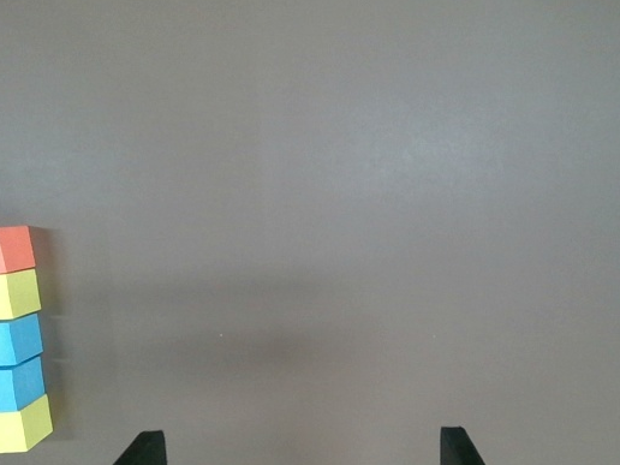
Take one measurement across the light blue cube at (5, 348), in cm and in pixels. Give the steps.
True size ≈ 6.1 cm
Edges: (1, 321), (8, 365)
Size in pixels = √((8 - 1)² + (365 - 321)²) = 45 px
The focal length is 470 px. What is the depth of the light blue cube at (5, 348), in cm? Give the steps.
Distance = focal length × true size / size in pixels = 470 × 6.1 / 45 = 63.7 cm
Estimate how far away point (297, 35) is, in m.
0.615
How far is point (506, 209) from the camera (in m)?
0.639
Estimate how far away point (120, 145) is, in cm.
64.2
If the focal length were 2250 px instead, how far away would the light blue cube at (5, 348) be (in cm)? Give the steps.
Distance = focal length × true size / size in pixels = 2250 × 6.1 / 45 = 305.0 cm
